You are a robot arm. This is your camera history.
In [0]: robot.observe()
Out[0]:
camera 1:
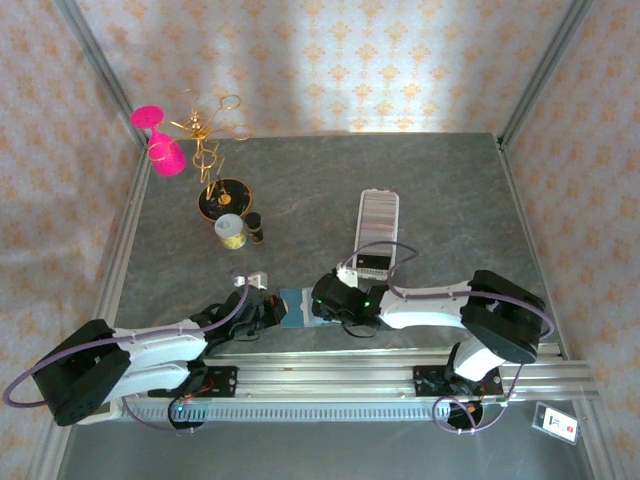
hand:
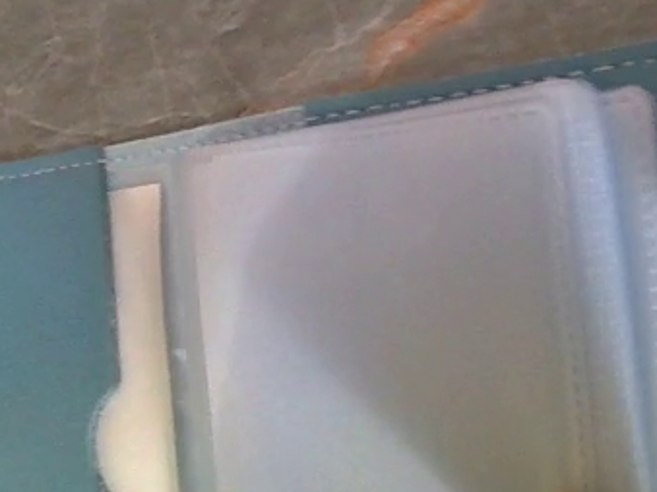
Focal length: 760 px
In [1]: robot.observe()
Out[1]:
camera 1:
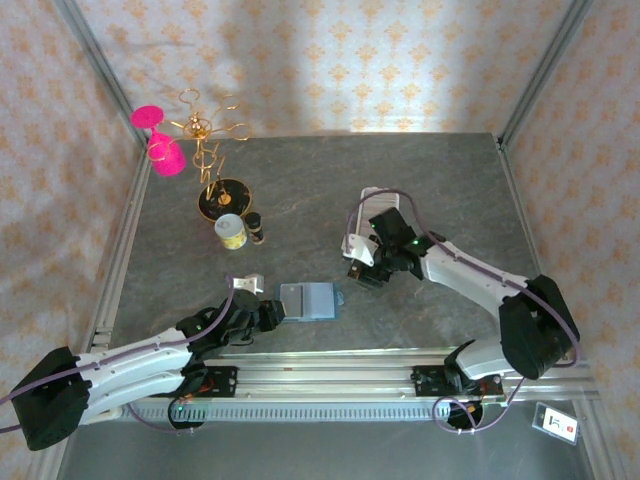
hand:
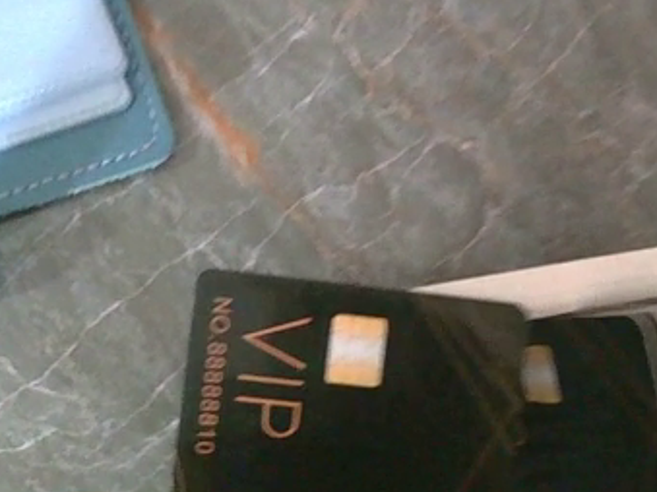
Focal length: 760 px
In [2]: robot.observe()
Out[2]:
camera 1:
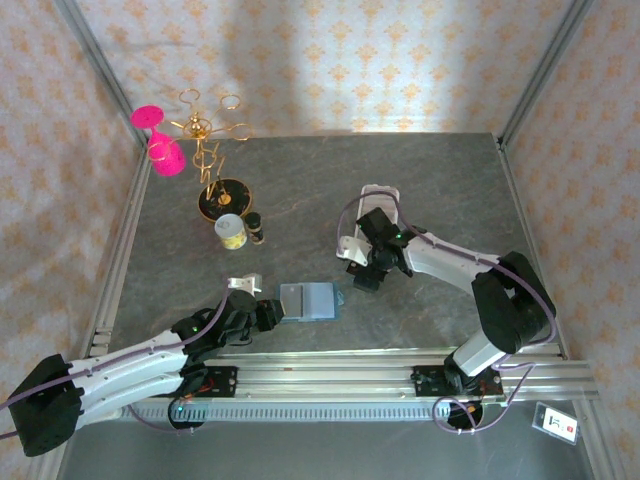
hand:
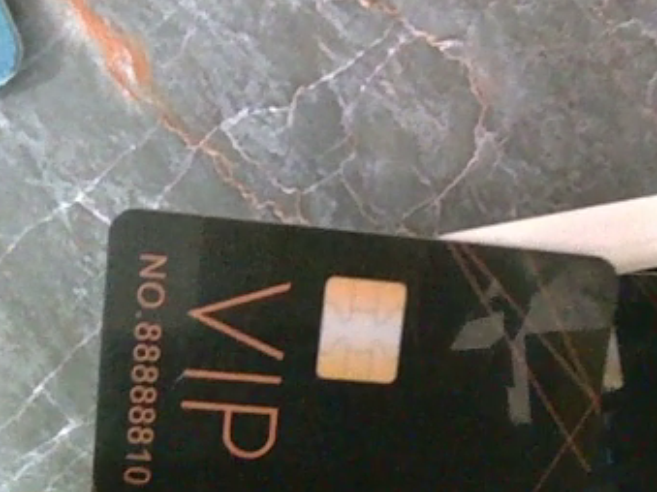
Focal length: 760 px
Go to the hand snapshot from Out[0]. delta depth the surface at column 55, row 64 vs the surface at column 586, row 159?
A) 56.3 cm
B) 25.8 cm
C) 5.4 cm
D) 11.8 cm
C
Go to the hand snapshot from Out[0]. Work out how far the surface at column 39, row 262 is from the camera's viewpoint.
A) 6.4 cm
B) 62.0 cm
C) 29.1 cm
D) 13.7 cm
D
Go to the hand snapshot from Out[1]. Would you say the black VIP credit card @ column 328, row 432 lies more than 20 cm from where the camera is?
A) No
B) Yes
A
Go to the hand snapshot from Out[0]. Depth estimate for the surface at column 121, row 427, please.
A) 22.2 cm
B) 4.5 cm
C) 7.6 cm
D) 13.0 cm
D
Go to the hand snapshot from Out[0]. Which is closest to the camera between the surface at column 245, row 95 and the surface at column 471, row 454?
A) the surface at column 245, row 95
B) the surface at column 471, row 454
B
